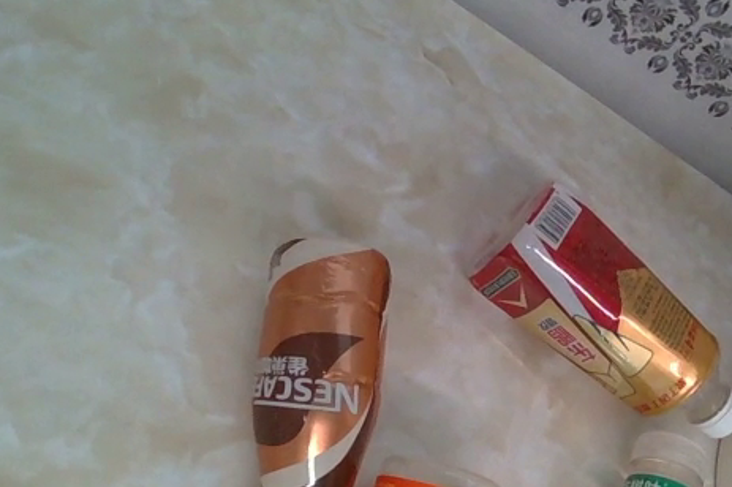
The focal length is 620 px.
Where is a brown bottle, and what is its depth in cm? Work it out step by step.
Position in the image: (323, 334)
Opposite edges: (255, 429), (365, 442)
Span in the image = √((365 − 255)² + (442 − 429)²) = 111 px
True span ≈ 4.6 cm
Depth = focal length × true span ÷ span in the image = 620 × 4.6 ÷ 111 = 25.7 cm
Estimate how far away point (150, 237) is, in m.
0.30
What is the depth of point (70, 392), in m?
0.27
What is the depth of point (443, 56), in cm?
42.1
